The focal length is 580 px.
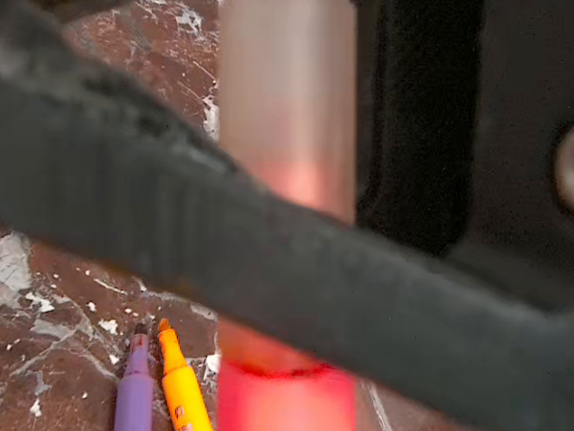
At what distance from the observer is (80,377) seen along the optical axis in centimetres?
25.3

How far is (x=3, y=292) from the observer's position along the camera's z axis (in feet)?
0.843

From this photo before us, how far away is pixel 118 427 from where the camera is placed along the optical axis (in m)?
0.241

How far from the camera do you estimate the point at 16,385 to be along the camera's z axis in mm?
239

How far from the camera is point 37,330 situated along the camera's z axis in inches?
10.06
